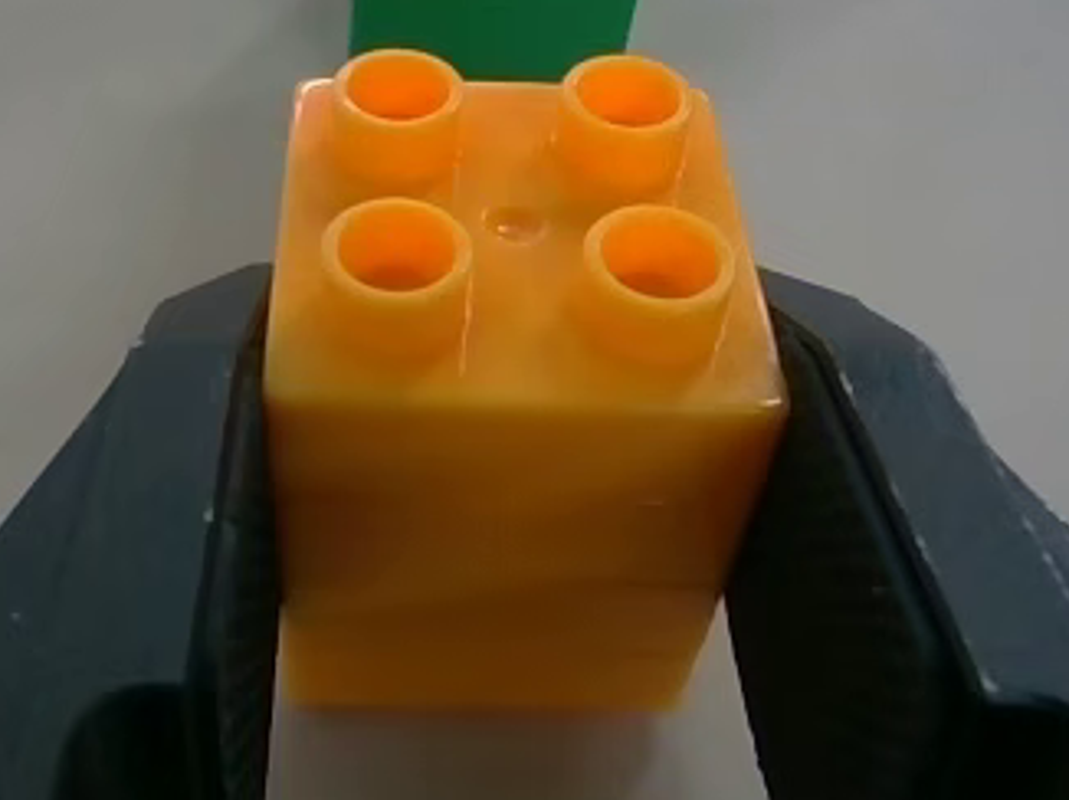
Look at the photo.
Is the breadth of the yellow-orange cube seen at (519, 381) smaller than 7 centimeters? yes
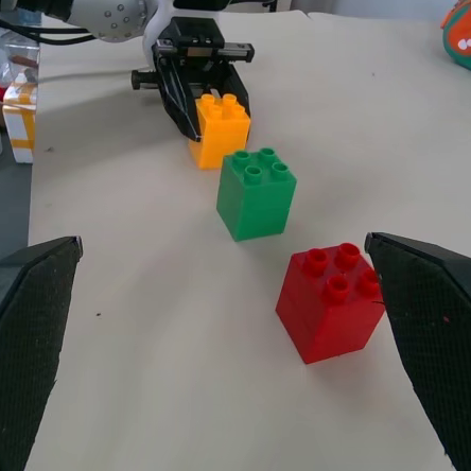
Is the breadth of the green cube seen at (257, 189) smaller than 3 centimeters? no
